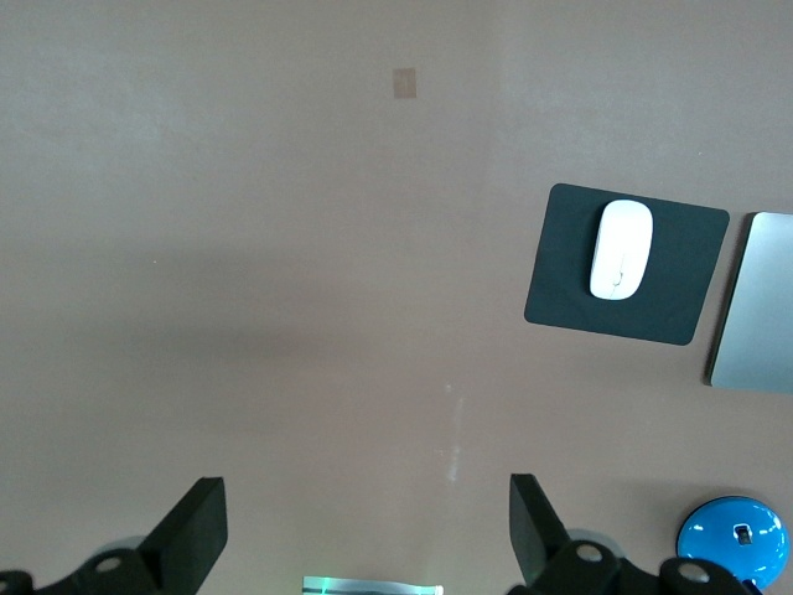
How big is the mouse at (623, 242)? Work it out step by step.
Actual size ≈ 11.0 cm
Edge pixels: (612, 299), (632, 201)
Size in pixels = √((632 - 612)² + (299 - 201)²) = 100 px
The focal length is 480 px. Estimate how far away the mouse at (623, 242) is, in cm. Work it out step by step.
Depth = focal length × actual size / size in pixels = 480 × 11.0 / 100 = 52.8 cm
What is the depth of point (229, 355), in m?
0.585
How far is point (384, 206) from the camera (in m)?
0.541
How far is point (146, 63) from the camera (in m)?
0.506
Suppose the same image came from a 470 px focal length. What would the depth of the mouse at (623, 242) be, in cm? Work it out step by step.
Depth = focal length × actual size / size in pixels = 470 × 11.0 / 100 = 51.7 cm
